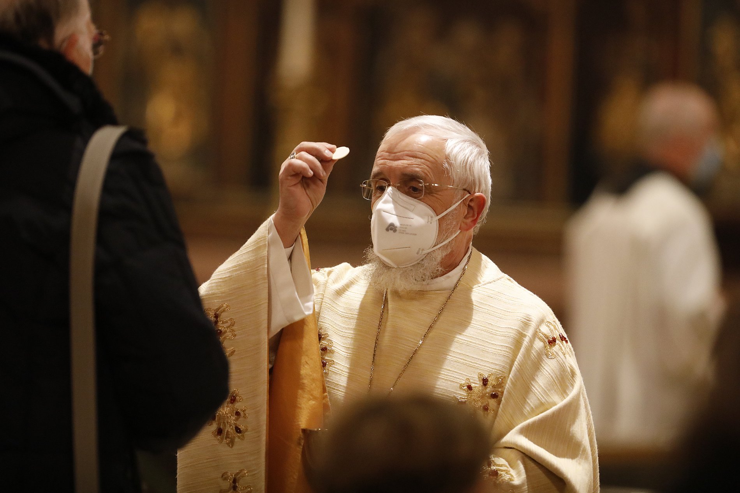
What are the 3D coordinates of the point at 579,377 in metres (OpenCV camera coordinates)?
(0.66, 0.41, 5.49)

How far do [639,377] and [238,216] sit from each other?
21.2ft

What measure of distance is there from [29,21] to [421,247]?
223 centimetres

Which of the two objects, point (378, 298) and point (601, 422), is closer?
point (378, 298)

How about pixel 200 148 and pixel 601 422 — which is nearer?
pixel 601 422

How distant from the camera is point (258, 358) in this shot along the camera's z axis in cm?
548

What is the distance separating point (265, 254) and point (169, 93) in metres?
13.4

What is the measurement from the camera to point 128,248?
12.1ft

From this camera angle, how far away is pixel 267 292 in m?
5.54

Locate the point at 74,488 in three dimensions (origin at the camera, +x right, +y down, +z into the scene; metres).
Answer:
(-0.63, 0.51, 3.70)

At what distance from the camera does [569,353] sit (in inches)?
221

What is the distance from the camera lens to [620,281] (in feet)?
43.6

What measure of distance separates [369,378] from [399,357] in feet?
0.41

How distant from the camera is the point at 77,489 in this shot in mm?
3668

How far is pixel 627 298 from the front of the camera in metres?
13.3

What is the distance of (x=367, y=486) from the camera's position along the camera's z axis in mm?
3080

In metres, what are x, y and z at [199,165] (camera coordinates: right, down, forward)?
(-1.82, -0.86, 18.62)

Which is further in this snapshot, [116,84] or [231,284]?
[116,84]

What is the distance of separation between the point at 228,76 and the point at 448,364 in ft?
44.4

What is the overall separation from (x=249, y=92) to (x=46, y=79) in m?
15.2

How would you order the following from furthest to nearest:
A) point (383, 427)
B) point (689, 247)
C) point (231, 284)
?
point (689, 247), point (231, 284), point (383, 427)

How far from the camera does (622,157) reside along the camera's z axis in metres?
19.2

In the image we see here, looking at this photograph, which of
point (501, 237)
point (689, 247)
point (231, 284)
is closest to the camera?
point (231, 284)
